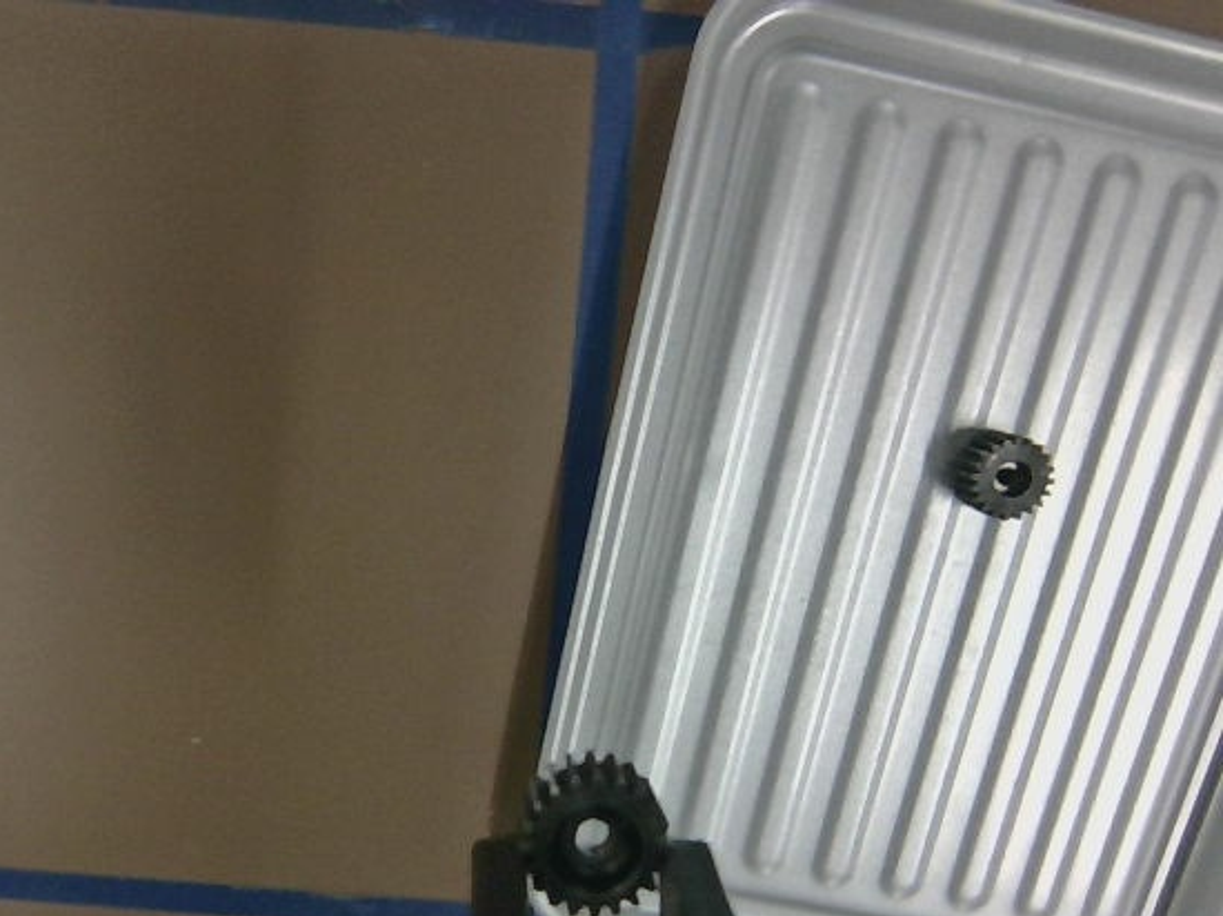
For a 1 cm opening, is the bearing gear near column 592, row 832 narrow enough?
No
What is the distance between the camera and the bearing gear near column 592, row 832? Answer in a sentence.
It's roughly 16.0 cm from the lens.
